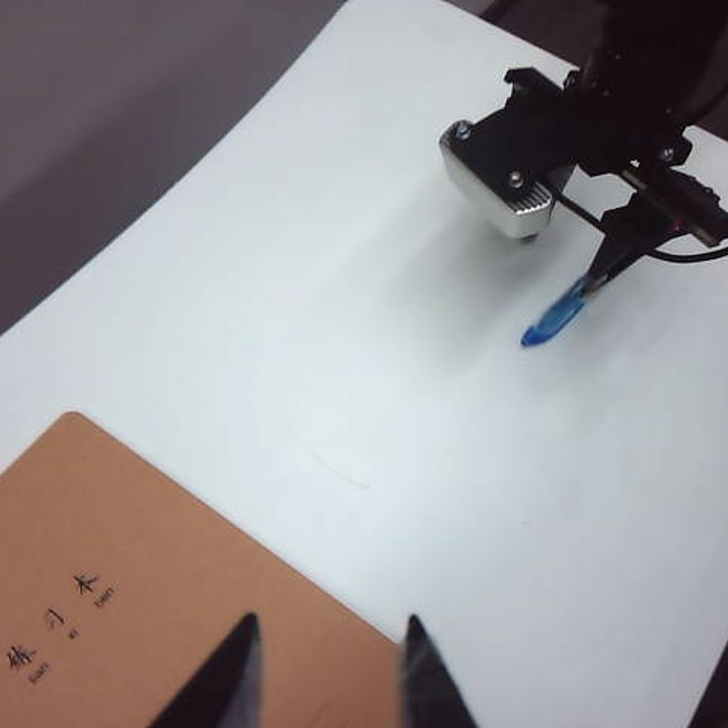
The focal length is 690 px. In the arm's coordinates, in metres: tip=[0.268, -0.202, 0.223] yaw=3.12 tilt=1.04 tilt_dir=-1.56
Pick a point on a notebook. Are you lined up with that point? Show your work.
Notebook: at (84, 592)
Going straight down, the gripper lands: below the image
Gap right in the image: about -0.162 m
Gap up in the image: about 0.064 m
Image right, in the arm's axes = (cos(yaw), sin(yaw)) = (cos(3.12), sin(3.12)) = (-1.000, 0.022)
Image up, in the arm's axes = (-sin(yaw), cos(yaw)) = (-0.022, -1.000)
Move = gap right * image right + gap up * image up = -0.162 * (-1.000, 0.022) + 0.064 * (-0.022, -1.000) = (0.161, -0.068) m
New position = tip + move = (0.268, -0.202) + (0.161, -0.068) = (0.429, -0.270) m
Distance to move = sqrt(0.161^2 + (-0.068)^2) = 0.175 m
Lined up (within 0.02 m)? 0.175 >= 0.02, so no
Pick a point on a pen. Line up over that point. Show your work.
Pen: at (564, 314)
Going straight down, the gripper lands: below the image
Gap right in the image: about 0.102 m
Gap up in the image: about 0.240 m
Image right, in the arm's axes = (cos(yaw), sin(yaw)) = (cos(3.12), sin(3.12)) = (-1.000, 0.022)
Image up, in the arm's axes = (-sin(yaw), cos(yaw)) = (-0.022, -1.000)
Move = gap right * image right + gap up * image up = 0.102 * (-1.000, 0.022) + 0.240 * (-0.022, -1.000) = (-0.107, -0.238) m
New position = tip + move = (0.268, -0.202) + (-0.107, -0.238) = (0.161, -0.440) m
Distance to move = sqrt((-0.107)^2 + (-0.238)^2) = 0.261 m
Lined up before the move (within 0.02 m)? 0.261 >= 0.02, so no
